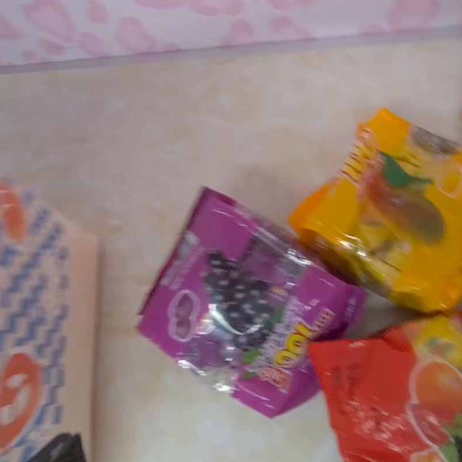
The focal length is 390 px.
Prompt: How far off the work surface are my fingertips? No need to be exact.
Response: around 257 millimeters

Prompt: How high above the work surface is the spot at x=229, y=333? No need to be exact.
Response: around 66 millimeters

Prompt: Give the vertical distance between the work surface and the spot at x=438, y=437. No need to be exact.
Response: around 63 millimeters

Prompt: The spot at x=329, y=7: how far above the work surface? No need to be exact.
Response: around 24 millimeters

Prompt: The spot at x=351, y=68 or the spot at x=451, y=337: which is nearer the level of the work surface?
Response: the spot at x=351, y=68

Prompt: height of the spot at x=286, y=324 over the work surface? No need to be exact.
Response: around 62 millimeters

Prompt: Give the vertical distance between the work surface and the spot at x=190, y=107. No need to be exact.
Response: around 0 millimeters

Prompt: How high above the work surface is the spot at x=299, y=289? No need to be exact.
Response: around 70 millimeters

